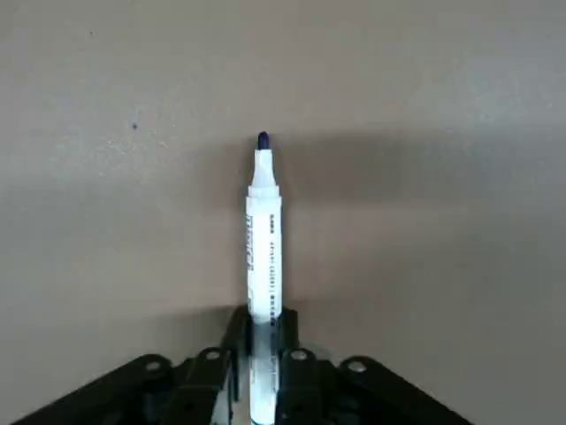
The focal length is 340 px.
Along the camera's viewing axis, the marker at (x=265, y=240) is 13.7cm out.
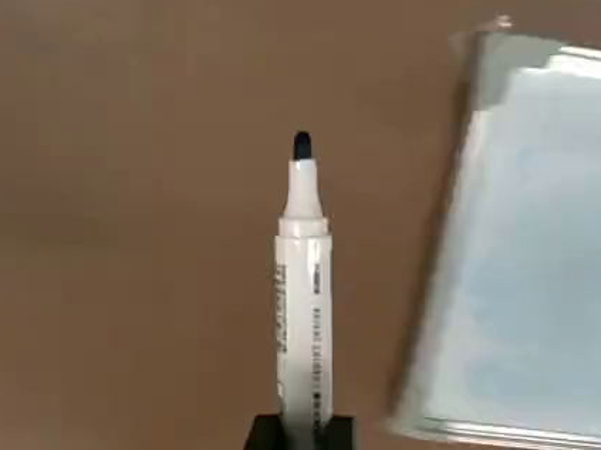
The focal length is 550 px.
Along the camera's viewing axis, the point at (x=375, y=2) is 33.2cm out.
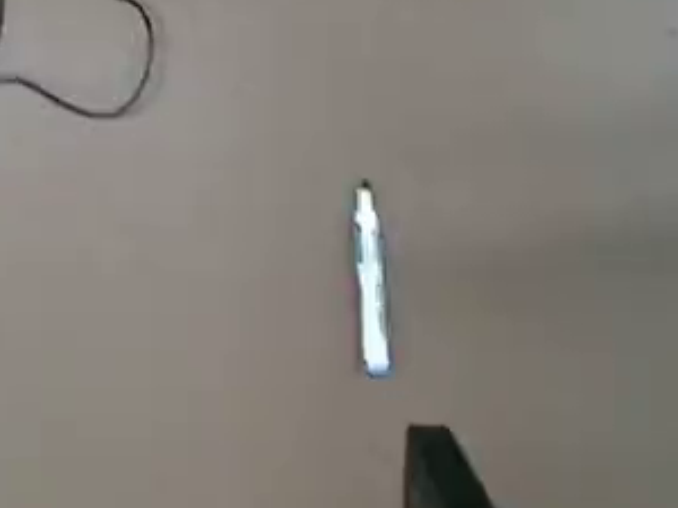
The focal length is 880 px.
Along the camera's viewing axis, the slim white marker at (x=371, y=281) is 62.6cm out.
